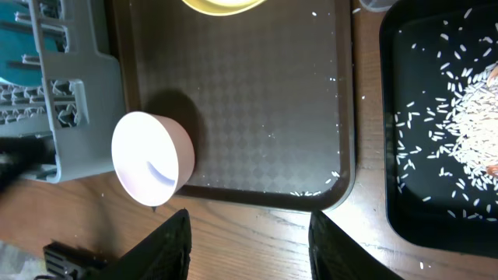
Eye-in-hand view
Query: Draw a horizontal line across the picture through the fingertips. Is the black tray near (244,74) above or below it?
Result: The black tray near (244,74) appears above the fingertips in the picture.
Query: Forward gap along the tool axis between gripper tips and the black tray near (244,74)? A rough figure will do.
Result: The black tray near (244,74) is 213 millimeters ahead.
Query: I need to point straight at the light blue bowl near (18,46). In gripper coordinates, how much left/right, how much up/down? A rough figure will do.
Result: Shift 292 millimeters to the left and 46 millimeters up.
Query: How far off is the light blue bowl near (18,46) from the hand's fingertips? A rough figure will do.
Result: 396 millimeters from the fingertips.
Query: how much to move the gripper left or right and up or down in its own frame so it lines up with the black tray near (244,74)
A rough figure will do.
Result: Aligning the claw with the black tray near (244,74) in the gripper's own frame takes 4 millimeters to the left and 20 millimeters up.
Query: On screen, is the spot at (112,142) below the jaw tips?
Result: No.
